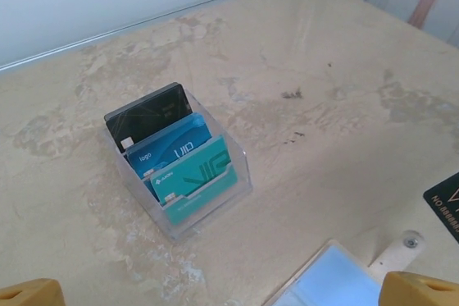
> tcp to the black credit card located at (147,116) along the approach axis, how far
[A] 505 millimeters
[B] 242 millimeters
[B]
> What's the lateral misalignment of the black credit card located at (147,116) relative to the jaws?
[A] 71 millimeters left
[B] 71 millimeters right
[A]
